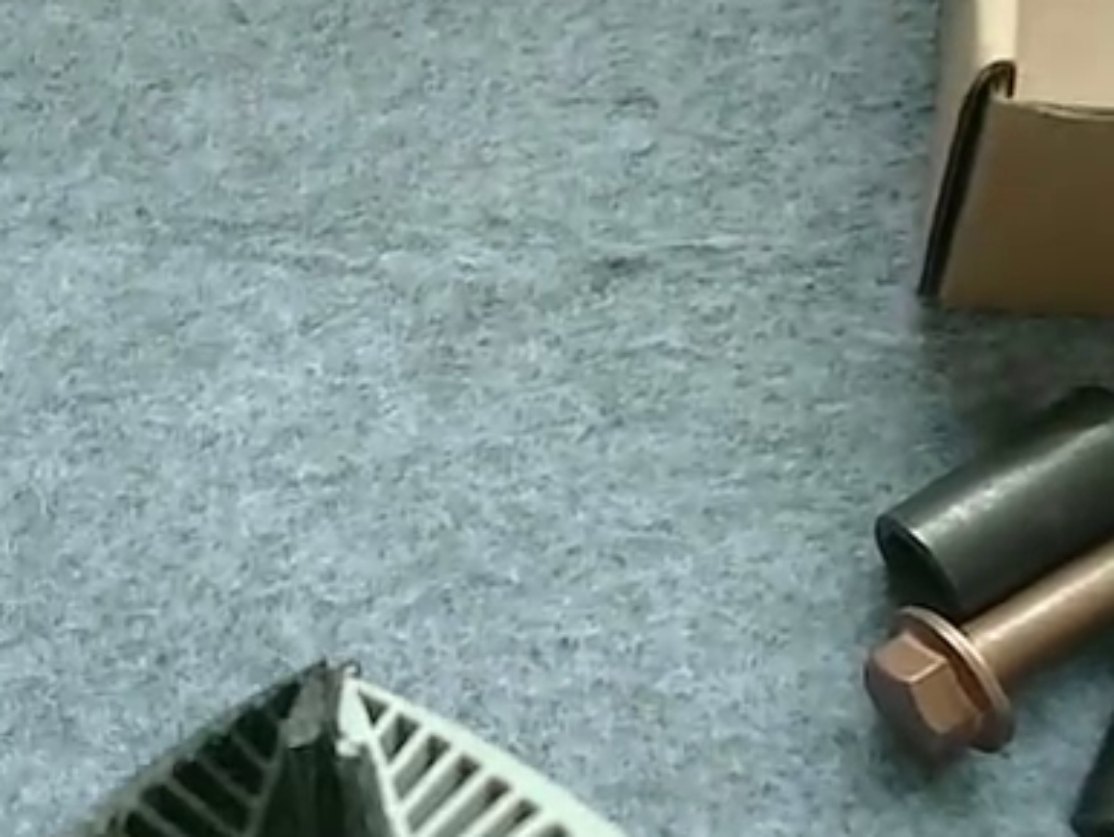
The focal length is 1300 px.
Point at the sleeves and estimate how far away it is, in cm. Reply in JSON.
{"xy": [1023, 497], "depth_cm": 16.8}
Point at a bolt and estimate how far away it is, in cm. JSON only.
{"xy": [1069, 616], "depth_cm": 16.6}
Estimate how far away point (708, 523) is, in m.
0.193
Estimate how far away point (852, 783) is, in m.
0.174
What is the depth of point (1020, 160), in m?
0.163
